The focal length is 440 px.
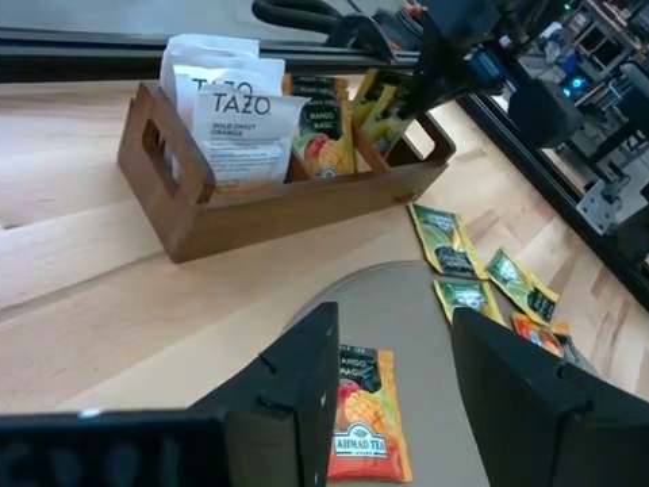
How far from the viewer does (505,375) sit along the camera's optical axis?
0.244 ft

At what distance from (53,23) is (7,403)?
241 mm

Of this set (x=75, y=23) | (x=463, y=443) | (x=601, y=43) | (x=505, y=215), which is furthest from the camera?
(x=601, y=43)

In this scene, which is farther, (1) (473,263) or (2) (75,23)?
(1) (473,263)

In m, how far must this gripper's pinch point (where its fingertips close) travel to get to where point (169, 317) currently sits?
0.16

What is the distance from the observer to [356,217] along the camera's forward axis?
0.35 meters

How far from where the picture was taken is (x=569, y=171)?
2.102 feet

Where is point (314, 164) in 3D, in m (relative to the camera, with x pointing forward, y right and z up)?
(0.303, -0.006, 0.054)

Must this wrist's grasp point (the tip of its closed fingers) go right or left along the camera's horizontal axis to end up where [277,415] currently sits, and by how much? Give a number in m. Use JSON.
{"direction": "left", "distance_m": 0.026}

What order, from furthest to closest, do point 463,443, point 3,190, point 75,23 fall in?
point 75,23 > point 463,443 > point 3,190

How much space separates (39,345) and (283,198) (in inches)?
5.34

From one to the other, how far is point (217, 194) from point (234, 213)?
0.02m

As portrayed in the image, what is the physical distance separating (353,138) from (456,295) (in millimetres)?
150

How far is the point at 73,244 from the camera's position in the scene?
22.9 centimetres

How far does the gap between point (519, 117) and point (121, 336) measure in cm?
26.4

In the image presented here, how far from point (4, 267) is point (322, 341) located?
18.9cm

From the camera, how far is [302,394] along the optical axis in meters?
0.07

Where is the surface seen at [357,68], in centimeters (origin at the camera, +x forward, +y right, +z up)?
(49.5, 3.8, 19.8)

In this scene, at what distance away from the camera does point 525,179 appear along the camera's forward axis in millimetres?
577

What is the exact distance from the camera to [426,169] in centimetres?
36.2

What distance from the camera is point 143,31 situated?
34.2 cm

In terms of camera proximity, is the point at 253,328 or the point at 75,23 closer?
the point at 253,328

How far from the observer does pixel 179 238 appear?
236mm

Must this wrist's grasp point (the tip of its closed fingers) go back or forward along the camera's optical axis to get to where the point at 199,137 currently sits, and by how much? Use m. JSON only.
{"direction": "forward", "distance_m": 0.122}

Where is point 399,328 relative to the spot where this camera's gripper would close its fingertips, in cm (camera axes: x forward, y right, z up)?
(19.3, 3.3, -3.9)

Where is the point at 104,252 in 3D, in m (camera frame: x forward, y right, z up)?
(0.234, -0.112, -0.005)

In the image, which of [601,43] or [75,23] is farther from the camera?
[601,43]
